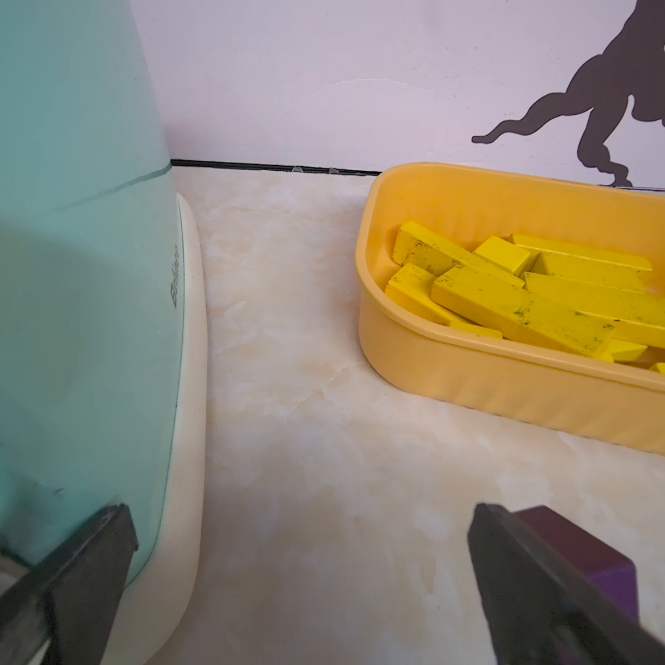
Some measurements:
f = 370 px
**Question:** Which way must you shift to be aligned with the purple block seen at <605, 566>: left or right?
[A] right [B] left
**Answer:** [A] right

**Question:** Which side of the fingers is the yellow block seen at <649, 320> on, and how far over?
[A] right 0.209 m [B] left 0.209 m
**Answer:** [A] right 0.209 m

**Question:** How much more forward travel do the fingers need to be level with the yellow block seen at <649, 320>?
[A] 0.031 m [B] 0.015 m [C] 0.065 m [D] 0.134 m
**Answer:** [D] 0.134 m

**Question:** Tell me the sideways distance I'd have to cover to line up with the yellow bar seen at <531, 320>.
[A] right 0.138 m [B] left 0.138 m
**Answer:** [A] right 0.138 m

